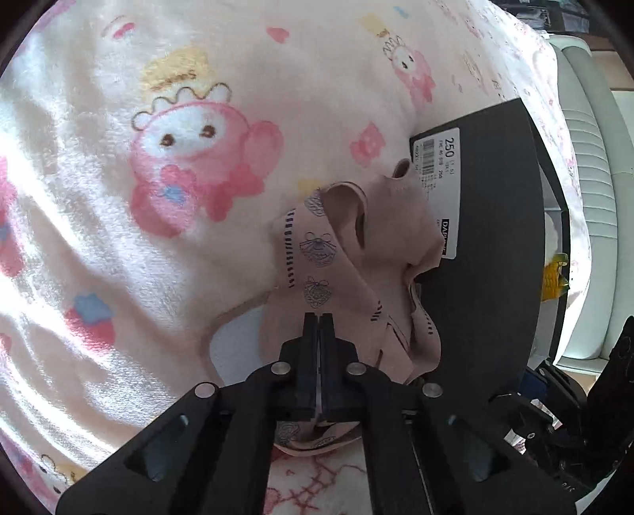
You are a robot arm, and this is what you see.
estimated depth of the spot at pixel (236, 364):
12.3 cm.
camera depth of the spot at pixel (160, 272):
10.6 cm.
camera range to the spot at pixel (327, 339):
9.9 cm.
camera proximity the spot at pixel (333, 112) vs the spot at pixel (497, 281):
The spot at pixel (497, 281).
camera-to-spot at pixel (218, 209) distance:
11.9 cm.
sensor-to-spot at pixel (311, 148) distance:
13.8 cm.
